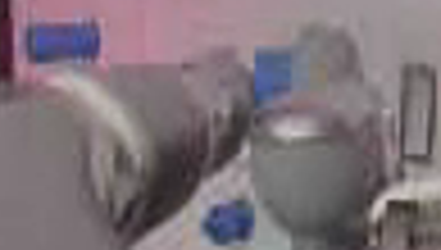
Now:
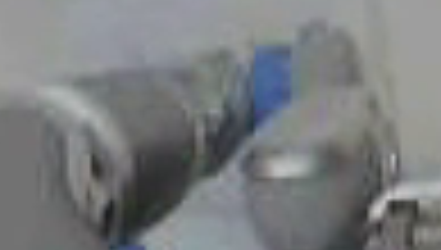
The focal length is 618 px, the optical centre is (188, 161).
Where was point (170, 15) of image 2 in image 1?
[333, 17]
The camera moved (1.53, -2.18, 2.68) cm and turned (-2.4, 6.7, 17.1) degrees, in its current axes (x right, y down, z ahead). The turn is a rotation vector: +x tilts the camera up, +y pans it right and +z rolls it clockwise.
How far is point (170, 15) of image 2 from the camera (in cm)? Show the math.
Same point in image 1: (333, 17)
Lens distortion: too large to triangulate
Estimated depth ≈ 17.3 cm
